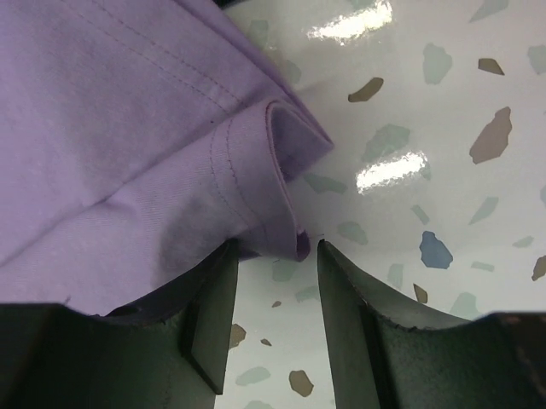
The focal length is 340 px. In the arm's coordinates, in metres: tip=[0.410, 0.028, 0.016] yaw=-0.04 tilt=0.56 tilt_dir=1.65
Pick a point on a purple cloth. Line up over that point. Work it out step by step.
Purple cloth: pixel (154, 140)
Going straight down, the gripper lands at: (276, 250)
Offset right in the image ≈ -0.045 m
Offset up in the image ≈ 0.049 m
Image right, in the arm's axes = (cos(yaw), sin(yaw)) = (cos(-0.04), sin(-0.04)) = (0.999, -0.040)
Image up, in the arm's axes = (-sin(yaw), cos(yaw)) = (0.040, 0.999)
Move = offset right × image right + offset up × image up = -0.045 × (0.999, -0.040) + 0.049 × (0.040, 0.999) = (-0.043, 0.051) m
Target = tip + move = (0.410, 0.028) + (-0.043, 0.051) = (0.367, 0.079) m
Distance to move = √((-0.043)² + 0.051²) = 0.067 m
Lined up to begin with (within 0.02 m)? 0.067 ≥ 0.02, so no
